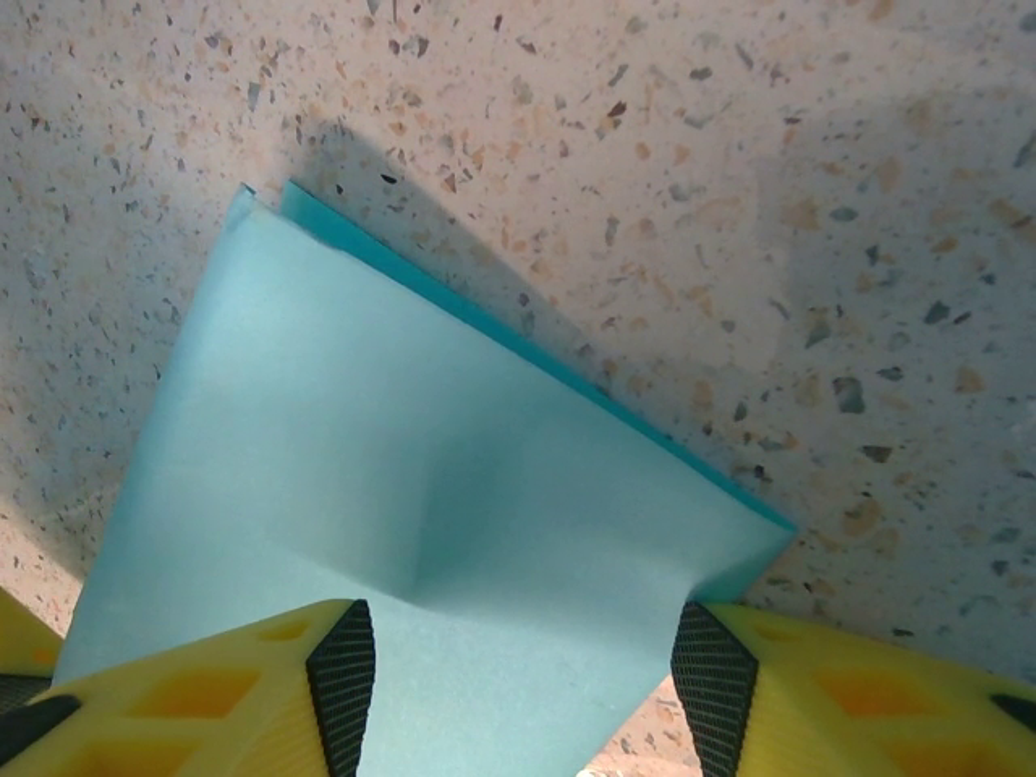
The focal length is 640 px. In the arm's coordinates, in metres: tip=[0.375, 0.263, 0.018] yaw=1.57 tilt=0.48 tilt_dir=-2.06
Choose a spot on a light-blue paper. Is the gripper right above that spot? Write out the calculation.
Light-blue paper: at (350, 441)
Spot straight below the gripper: (544, 610)
Error right in the picture ≈ -0.034 m
Error up in the picture ≈ 0.024 m
Picture right, in the arm's axes = (cos(yaw), sin(yaw)) = (cos(1.57), sin(1.57)) = (0.001, 1.000)
Picture up, in the arm's axes = (-sin(yaw), cos(yaw)) = (-1.000, 0.001)
Move = error right · picture right + error up · picture up = -0.034 · (0.001, 1.000) + 0.024 · (-1.000, 0.001) = (-0.024, -0.034) m
Target = tip + move = (0.375, 0.263) + (-0.024, -0.034) = (0.351, 0.229) m
Length of the move = √((-0.024)² + (-0.034)²) = 0.042 m
Lined up (within 0.02 m)? 0.042 ≥ 0.02, so no
